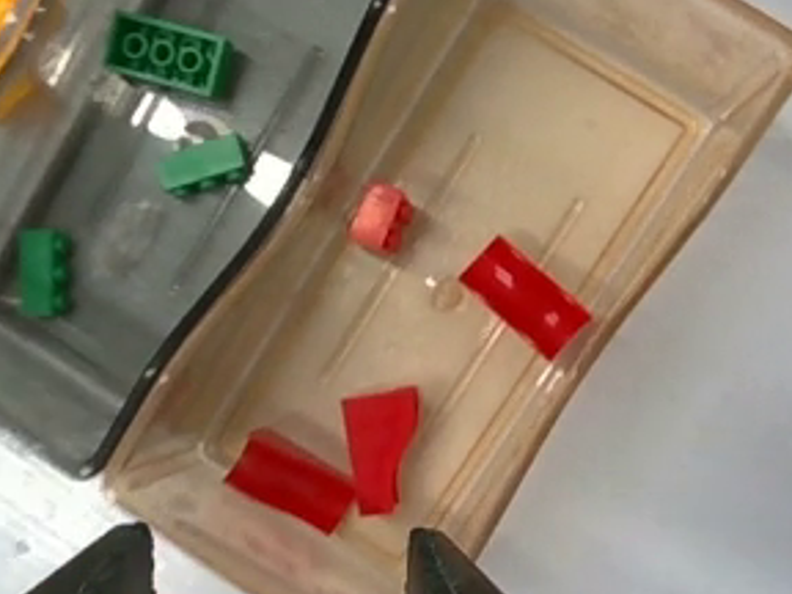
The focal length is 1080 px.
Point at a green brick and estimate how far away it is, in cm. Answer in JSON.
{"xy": [155, 53], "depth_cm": 29.0}
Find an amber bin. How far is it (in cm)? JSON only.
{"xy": [562, 94], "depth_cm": 28.3}
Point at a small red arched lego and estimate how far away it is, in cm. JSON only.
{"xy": [386, 213], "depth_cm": 26.8}
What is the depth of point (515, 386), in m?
0.291
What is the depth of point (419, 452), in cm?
29.7
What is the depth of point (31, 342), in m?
0.311
